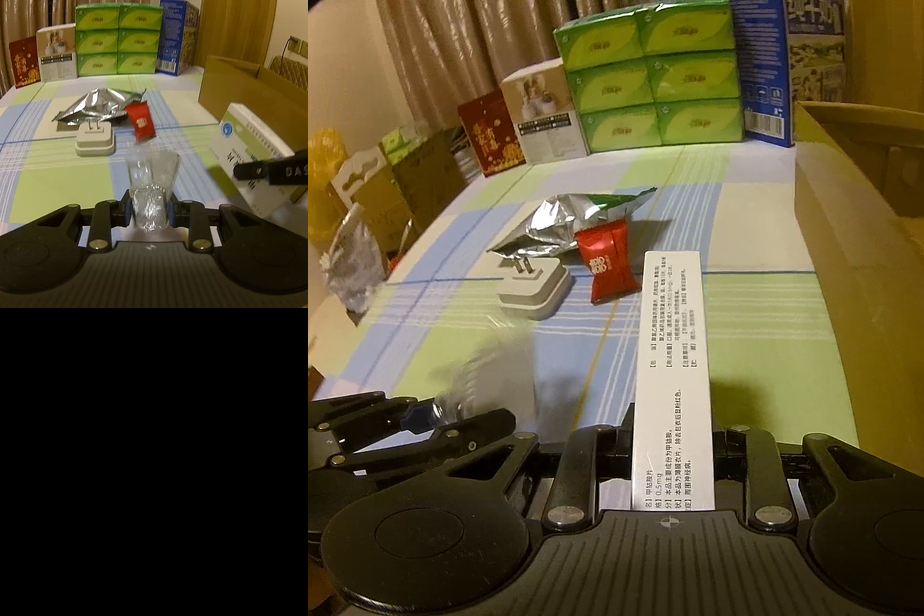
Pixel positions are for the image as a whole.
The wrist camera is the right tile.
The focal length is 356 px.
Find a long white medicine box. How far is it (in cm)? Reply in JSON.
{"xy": [673, 374], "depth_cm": 10.8}
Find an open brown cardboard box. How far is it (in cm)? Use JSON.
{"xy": [907, 266], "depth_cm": 12.1}
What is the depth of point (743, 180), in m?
0.429
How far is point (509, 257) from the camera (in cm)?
36.5
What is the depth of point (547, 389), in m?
0.263
